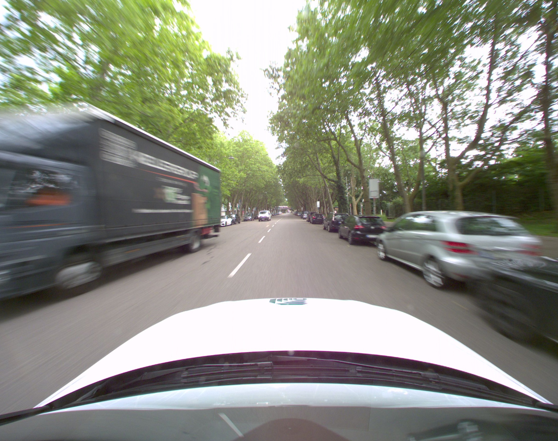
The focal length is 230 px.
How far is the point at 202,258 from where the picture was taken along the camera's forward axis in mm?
7797

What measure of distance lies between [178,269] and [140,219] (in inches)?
64.3

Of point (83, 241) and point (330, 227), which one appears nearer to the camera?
point (83, 241)

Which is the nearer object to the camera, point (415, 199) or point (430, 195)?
point (430, 195)

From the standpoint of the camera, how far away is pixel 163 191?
718 centimetres

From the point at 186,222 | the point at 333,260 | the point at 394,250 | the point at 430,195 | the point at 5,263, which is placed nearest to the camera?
the point at 5,263

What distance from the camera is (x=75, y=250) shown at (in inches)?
180

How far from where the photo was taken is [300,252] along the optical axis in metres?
8.62

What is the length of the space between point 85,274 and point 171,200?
3170 millimetres

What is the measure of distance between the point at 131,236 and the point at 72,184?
161 centimetres

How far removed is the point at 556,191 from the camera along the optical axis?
50.1ft

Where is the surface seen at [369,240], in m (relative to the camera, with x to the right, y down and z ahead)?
(4.25, 0.93, 10.66)

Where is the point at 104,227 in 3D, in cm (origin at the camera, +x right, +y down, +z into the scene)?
(-385, 14, 520)

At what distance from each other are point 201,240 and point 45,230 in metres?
6.11

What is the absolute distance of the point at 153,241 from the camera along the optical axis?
22.5 ft

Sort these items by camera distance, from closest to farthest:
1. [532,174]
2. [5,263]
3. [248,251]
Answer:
[5,263], [248,251], [532,174]

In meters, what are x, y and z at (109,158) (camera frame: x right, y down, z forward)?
(-3.92, -1.41, 5.39)

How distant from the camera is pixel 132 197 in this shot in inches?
231

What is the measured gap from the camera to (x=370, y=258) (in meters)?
7.64

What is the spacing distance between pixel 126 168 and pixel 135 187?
0.54m

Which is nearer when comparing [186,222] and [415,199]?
[186,222]

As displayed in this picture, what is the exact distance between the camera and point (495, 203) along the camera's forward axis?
58.7 ft

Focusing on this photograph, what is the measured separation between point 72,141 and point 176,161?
3.39 metres
